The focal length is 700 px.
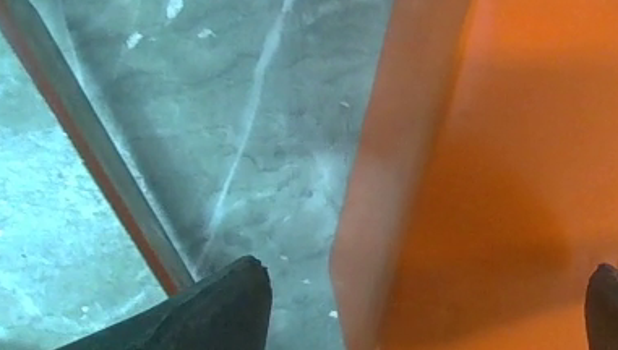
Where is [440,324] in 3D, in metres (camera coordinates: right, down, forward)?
(0.027, 0.031, 0.143)

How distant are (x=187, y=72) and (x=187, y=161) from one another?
2.5cm

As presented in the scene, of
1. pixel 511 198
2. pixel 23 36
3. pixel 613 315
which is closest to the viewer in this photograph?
pixel 613 315

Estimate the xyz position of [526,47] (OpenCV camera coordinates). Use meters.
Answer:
(0.040, -0.023, 0.124)

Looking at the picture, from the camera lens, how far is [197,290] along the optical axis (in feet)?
0.414

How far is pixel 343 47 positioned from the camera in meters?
0.192

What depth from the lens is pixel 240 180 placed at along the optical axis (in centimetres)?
20.4

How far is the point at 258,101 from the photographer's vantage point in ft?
0.641

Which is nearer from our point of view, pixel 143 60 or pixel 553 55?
pixel 553 55

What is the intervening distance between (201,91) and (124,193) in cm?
3.3

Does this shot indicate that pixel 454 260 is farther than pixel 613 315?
Yes

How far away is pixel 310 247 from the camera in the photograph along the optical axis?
21.3 cm

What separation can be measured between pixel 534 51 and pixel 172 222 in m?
0.119

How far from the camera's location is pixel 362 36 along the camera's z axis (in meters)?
0.191

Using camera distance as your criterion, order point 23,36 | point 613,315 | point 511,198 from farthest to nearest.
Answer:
1. point 23,36
2. point 511,198
3. point 613,315

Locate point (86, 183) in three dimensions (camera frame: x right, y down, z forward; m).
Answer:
(-0.057, 0.003, 0.201)

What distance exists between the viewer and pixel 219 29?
7.40 inches

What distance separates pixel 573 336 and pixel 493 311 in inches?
0.82

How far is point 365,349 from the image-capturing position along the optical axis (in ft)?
0.496

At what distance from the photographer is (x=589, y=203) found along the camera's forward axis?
0.135 metres

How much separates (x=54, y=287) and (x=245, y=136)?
6.9 centimetres

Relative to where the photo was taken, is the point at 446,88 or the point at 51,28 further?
the point at 51,28

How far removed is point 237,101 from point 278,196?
30mm
